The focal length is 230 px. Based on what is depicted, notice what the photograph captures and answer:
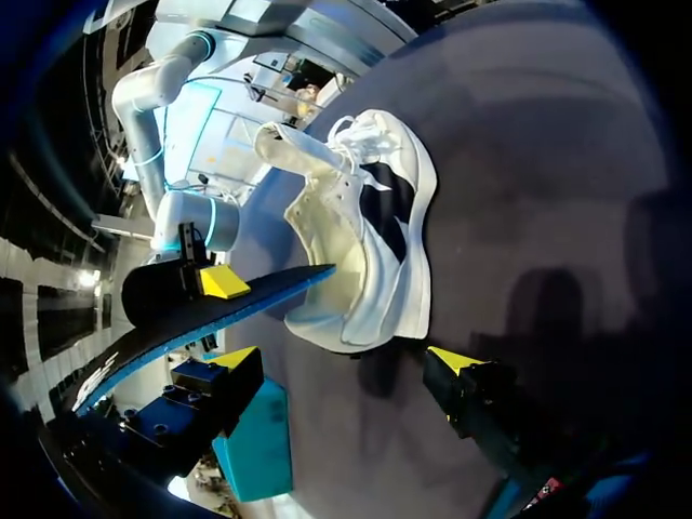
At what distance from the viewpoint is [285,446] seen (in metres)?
0.358

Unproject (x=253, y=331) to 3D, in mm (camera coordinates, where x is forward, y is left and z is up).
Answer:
(579, 251, -184)

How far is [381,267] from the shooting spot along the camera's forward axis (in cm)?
17.1

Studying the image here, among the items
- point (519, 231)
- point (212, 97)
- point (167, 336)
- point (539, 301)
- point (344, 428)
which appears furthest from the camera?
point (212, 97)

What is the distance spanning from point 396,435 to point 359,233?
220 millimetres

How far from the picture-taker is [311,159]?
20.2cm

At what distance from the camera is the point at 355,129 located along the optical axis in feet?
0.645

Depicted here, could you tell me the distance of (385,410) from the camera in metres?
0.217

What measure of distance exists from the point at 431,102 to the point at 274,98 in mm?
3045

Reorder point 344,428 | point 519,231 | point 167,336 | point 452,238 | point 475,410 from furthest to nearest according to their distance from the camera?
point 344,428 → point 452,238 → point 519,231 → point 167,336 → point 475,410

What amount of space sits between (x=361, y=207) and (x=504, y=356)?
16.9 cm

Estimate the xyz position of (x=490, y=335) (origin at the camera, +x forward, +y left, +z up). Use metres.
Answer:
(0.154, -0.120, -0.058)

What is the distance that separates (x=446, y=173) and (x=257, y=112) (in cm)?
349.4

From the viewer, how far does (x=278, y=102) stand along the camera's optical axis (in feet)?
7.759

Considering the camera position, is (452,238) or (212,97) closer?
(452,238)

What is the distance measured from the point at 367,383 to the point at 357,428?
0.235 ft

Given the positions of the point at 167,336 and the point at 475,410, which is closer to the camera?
the point at 475,410

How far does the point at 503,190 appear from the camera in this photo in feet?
0.525

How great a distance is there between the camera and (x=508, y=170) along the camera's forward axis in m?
0.155

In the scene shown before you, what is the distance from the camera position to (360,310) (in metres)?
0.163

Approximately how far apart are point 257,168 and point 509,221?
4.075 meters

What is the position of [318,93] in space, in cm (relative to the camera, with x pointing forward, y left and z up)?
(194.2, 27.7, 183.8)

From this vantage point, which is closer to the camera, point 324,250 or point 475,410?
point 475,410
